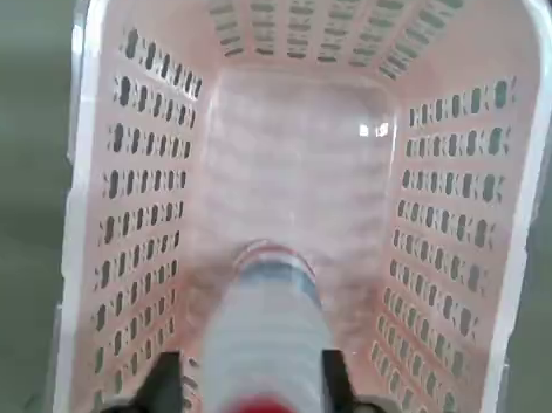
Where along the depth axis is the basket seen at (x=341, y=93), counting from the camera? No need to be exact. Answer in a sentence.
From the viewpoint of this photo, the basket seen at (x=341, y=93) is 14 in away.
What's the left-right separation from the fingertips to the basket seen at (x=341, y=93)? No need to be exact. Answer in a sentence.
I need to move sideways to line up with the basket seen at (x=341, y=93), and the move is 2 in to the right.
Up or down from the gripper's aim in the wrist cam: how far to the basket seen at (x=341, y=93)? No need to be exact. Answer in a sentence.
In the gripper's frame, the basket seen at (x=341, y=93) sits relative to its pointing line, up or down, at 5 in up.
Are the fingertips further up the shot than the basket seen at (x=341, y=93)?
No.
